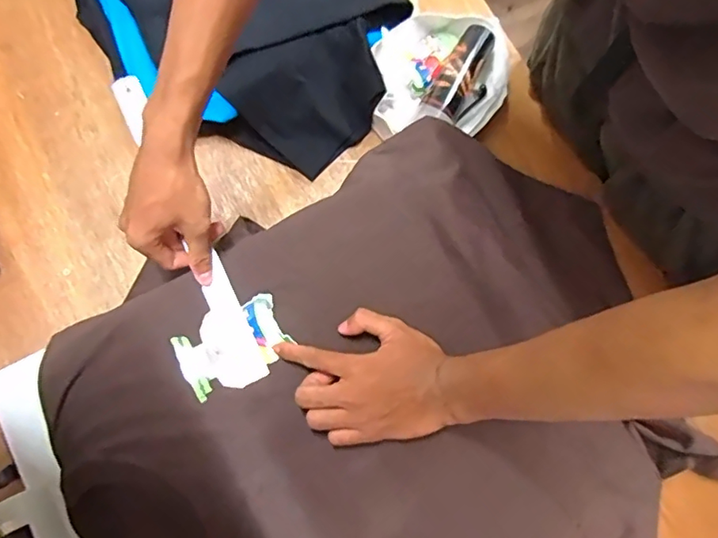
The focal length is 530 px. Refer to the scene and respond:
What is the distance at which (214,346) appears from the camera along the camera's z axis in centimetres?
50.8

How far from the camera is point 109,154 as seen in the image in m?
0.653

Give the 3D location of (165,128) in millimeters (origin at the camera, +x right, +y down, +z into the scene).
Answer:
(-158, -115, 433)

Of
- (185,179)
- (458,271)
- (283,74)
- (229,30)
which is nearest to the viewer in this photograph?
(229,30)

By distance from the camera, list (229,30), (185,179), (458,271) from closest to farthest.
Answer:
(229,30) < (185,179) < (458,271)

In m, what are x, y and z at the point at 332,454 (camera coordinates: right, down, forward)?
(-0.024, 0.173, 0.495)

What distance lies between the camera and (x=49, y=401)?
48.3 centimetres

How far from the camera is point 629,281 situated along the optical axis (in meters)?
0.649

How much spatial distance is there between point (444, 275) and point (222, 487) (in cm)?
29.1

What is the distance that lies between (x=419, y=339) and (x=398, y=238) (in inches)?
4.18

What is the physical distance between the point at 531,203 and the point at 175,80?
43.1 cm

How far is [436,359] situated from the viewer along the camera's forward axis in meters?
0.493

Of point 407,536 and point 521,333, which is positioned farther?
point 521,333

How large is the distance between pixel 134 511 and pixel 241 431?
11.2 cm

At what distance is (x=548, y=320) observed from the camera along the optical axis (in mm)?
566

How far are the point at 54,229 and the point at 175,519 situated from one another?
36.6cm

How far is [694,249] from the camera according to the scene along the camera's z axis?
568 mm

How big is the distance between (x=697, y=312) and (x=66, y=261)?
622 mm

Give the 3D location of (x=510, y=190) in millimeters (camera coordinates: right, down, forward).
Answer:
(183, -95, 644)

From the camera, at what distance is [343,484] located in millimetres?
491

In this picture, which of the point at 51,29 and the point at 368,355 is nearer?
the point at 368,355

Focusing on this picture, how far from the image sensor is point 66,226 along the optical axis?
62.6 cm

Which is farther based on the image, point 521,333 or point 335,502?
point 521,333
